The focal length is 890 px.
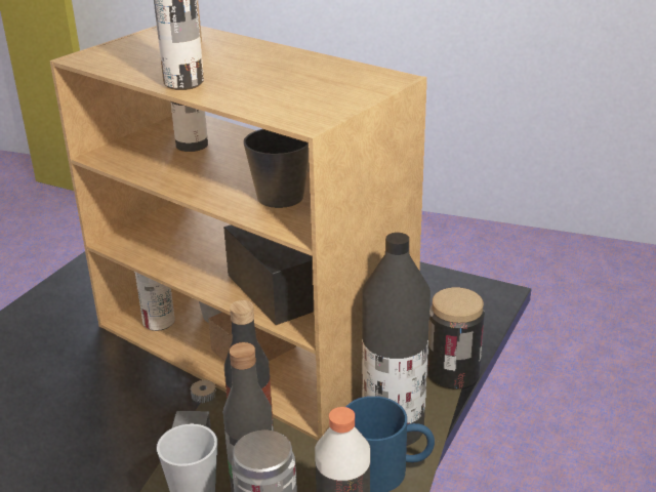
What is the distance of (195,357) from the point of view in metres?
1.41

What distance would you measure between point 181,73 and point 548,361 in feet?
6.52

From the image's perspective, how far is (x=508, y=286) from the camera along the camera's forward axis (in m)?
1.57

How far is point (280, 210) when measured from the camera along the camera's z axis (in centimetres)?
118.0

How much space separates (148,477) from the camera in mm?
1192

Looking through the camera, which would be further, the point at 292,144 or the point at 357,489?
the point at 292,144

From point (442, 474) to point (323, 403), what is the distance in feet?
4.25

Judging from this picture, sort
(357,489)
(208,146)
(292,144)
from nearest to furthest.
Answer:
(357,489) < (292,144) < (208,146)

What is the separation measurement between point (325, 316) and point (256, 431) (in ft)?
0.59

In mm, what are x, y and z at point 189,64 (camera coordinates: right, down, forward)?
(-177, -232, 1129)

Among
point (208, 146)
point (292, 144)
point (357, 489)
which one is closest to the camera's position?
point (357, 489)

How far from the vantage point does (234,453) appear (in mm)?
1019

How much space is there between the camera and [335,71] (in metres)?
1.20

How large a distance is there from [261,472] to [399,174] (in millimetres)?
434

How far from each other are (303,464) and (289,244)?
31.6 centimetres

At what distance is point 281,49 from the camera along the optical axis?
1282 millimetres

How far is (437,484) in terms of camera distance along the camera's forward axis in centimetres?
236.8

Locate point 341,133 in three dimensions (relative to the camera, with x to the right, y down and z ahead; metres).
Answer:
(0.016, -0.133, 1.050)

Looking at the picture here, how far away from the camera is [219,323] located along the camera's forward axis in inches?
54.06

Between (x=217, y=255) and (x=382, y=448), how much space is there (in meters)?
0.43

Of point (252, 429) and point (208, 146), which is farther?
point (208, 146)

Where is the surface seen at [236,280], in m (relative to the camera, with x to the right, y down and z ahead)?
(-0.135, 0.050, 1.301)
